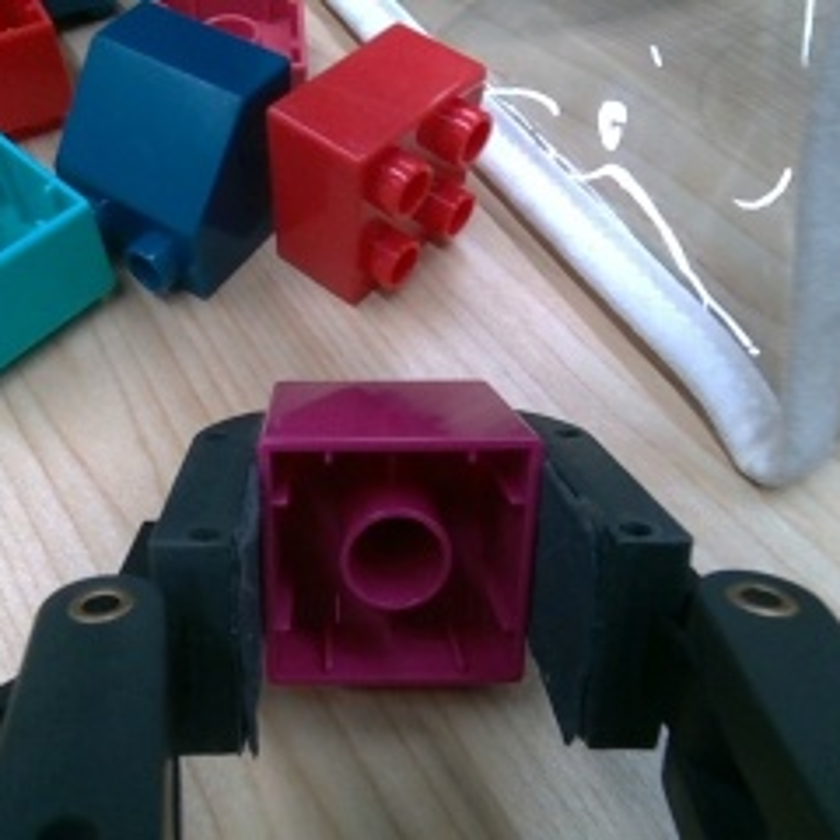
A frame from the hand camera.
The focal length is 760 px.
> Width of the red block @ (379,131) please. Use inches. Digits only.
1.7
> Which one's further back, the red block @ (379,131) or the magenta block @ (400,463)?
red block
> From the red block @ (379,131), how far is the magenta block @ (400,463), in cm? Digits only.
5.5
